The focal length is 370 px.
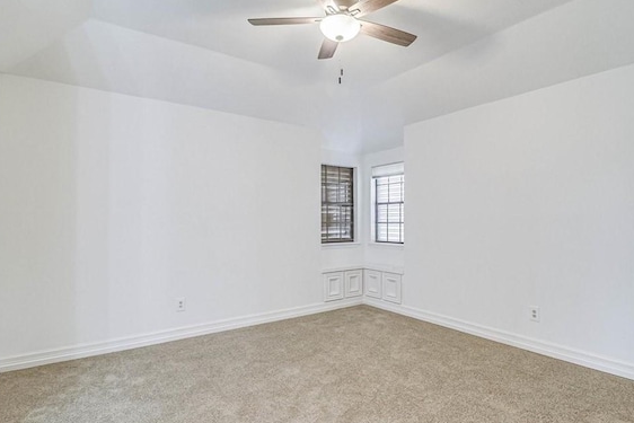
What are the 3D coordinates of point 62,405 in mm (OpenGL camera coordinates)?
(-1629, -1248, -2402)

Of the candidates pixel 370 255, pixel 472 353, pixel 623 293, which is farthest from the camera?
pixel 370 255

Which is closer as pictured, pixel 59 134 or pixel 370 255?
pixel 59 134

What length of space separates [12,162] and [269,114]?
7.69ft

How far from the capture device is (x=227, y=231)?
13.2 feet

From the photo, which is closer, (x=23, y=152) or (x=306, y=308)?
(x=23, y=152)

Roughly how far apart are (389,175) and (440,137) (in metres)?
1.35

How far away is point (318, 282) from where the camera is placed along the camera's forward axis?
472 centimetres

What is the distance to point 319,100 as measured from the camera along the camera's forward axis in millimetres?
4227

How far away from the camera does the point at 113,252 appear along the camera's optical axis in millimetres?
3432

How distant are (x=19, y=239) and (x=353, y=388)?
2.89 m

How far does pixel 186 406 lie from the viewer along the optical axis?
2347 mm

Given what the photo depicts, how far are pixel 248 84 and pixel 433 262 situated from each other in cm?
279

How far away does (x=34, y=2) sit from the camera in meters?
2.40

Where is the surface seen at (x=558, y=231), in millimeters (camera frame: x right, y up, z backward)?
(2099, -176, -3083)

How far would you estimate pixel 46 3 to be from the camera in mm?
2451

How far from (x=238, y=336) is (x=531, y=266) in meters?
2.91

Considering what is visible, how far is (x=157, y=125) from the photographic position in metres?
3.68

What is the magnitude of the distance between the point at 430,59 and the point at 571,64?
112 cm

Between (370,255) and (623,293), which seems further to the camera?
(370,255)

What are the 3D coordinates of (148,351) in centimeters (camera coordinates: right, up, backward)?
(-153, -127, -338)

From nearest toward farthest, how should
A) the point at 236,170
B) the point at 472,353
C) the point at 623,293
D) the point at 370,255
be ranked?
the point at 623,293 → the point at 472,353 → the point at 236,170 → the point at 370,255

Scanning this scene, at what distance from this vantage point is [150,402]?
242 centimetres
